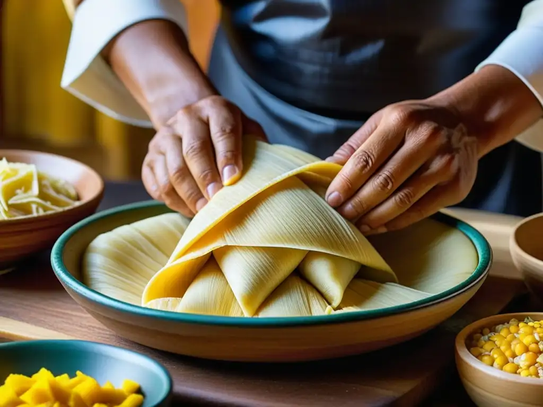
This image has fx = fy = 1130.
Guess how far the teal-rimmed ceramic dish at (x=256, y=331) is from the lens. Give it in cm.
83.1 centimeters.
